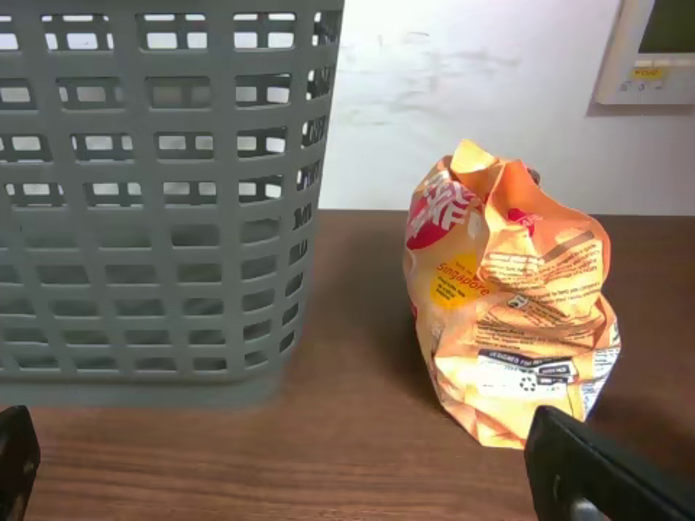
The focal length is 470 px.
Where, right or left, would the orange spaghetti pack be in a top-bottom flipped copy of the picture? right
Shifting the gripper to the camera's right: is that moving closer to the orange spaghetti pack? yes
